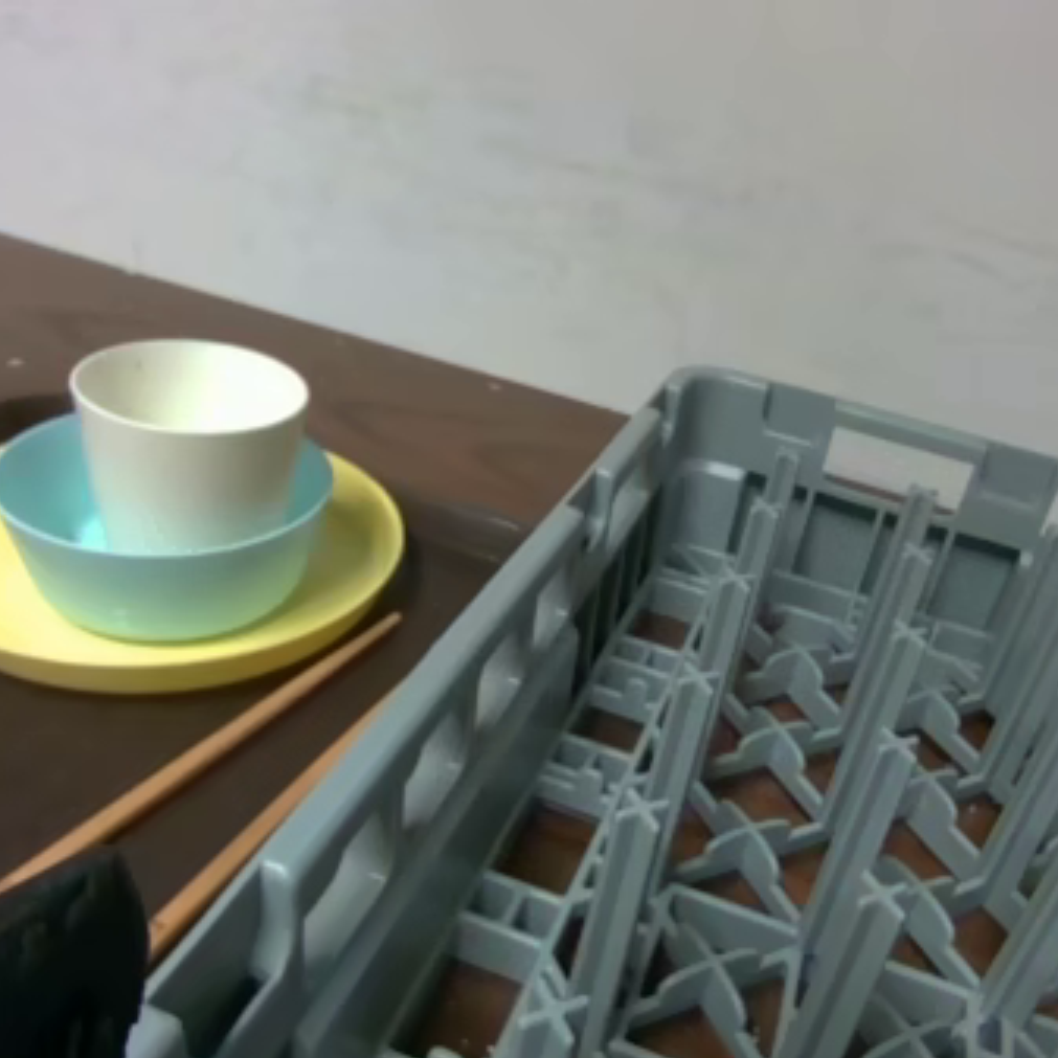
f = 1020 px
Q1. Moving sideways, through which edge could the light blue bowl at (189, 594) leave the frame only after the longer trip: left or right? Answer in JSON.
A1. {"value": "right"}

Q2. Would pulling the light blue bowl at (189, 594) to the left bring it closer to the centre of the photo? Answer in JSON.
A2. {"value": "no"}

